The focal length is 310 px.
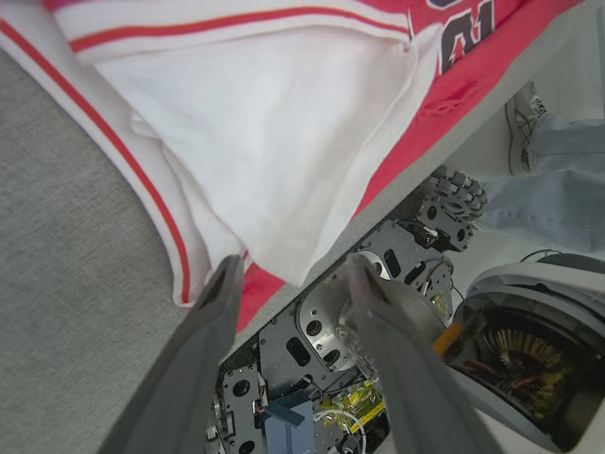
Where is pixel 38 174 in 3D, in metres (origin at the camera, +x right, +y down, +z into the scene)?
(-0.102, -0.020, 0.117)

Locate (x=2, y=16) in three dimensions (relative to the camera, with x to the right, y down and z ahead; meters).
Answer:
(-0.104, -0.073, 0.102)

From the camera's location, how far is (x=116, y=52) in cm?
10.6

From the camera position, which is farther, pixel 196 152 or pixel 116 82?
pixel 196 152

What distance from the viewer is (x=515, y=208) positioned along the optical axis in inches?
25.38

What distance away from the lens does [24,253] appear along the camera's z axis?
119 mm

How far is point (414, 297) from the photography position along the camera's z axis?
1.347 feet

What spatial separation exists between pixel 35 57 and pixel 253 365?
384 millimetres

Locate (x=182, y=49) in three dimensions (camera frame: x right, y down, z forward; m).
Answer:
(-0.045, -0.067, 0.117)

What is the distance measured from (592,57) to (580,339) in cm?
116.3

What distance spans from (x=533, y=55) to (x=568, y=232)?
45.0cm

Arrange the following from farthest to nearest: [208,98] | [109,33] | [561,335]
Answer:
[561,335], [208,98], [109,33]

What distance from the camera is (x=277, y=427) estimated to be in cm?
44.0

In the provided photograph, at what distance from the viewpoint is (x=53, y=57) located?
11.0cm

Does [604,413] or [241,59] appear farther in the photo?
[604,413]

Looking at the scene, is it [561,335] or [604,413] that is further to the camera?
[561,335]

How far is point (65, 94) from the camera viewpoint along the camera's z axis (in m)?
0.11

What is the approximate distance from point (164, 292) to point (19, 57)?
4.29 inches

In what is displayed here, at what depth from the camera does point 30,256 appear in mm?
120

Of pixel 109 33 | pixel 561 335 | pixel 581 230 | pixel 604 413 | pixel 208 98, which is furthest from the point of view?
pixel 581 230

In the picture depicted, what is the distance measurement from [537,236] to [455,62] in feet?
1.91

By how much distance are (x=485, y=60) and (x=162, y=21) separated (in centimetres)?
21.9

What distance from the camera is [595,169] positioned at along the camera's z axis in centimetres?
66.4
